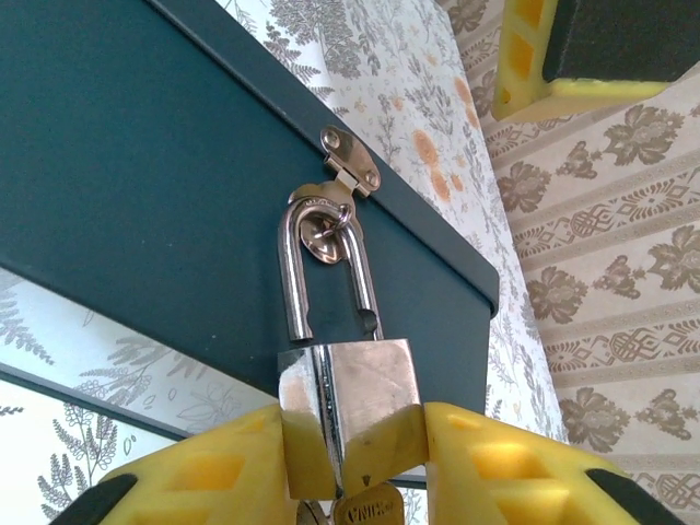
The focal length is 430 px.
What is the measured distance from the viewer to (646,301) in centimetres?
43.9

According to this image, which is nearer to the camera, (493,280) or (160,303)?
(160,303)

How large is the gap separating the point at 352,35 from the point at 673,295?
408 mm

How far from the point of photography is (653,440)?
427mm

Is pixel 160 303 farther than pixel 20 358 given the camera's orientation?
No

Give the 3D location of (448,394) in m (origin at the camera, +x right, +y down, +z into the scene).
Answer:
(0.028, 0.038, 0.123)

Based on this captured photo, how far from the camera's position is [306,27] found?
353 mm

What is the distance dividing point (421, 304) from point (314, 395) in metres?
0.05

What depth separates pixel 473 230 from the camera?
17.84 inches

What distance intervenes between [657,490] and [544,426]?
127 millimetres

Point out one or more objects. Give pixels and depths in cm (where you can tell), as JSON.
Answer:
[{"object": "shiny metal padlock", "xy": [350, 383], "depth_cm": 8.4}, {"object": "key", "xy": [371, 509]}, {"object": "blue painted tin box", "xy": [142, 175], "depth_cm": 8.3}]

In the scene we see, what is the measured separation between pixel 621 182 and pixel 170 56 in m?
0.50

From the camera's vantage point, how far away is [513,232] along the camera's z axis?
1.790 ft

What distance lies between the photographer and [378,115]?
0.39 m

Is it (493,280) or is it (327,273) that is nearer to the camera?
(327,273)

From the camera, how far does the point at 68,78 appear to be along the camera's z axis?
0.255 ft

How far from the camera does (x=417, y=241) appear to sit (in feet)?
0.43

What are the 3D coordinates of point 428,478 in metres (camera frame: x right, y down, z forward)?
(0.014, 0.041, 0.081)
